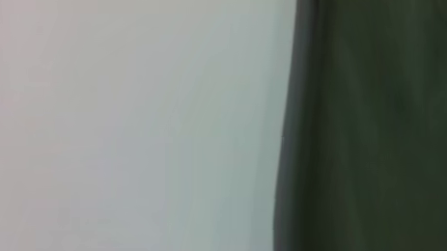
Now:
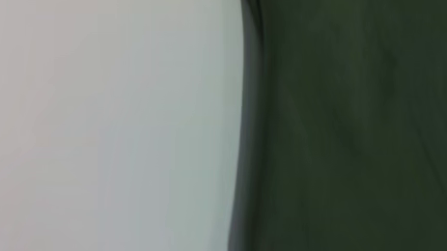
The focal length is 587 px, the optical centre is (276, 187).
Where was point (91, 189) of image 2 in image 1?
[140, 118]
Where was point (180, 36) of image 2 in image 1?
out of view
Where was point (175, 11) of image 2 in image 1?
out of view
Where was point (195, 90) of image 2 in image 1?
[248, 28]
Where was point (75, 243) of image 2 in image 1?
[123, 171]
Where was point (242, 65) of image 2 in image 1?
[296, 8]
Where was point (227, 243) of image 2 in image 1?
[271, 189]
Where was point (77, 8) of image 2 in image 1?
out of view
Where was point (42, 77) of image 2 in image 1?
out of view
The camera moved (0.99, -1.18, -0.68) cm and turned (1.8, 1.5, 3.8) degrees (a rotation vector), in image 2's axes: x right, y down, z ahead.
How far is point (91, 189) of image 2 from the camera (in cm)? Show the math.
Match in image 1: (140, 118)
Lens distortion: small
With the camera's turn undone = (140, 118) rotated by (-1.8, -1.5, -3.8) degrees = (120, 146)
Shift in y = 146 − 189 = -43 px
Pixels from centre = 146 − 187 = -41 px
Depth = (focal length × move down − pixels from centre × move ahead) / shift = (587 × (-1.18) − (-41) × (-0.68)) / (-43) = (-692.66 − 27.88) / (-43) = -720.54 / (-43) = 16.8 cm
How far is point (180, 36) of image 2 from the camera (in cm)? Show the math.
Match in image 1: out of view, so can't triangulate
Depth ≈ 19.9 cm
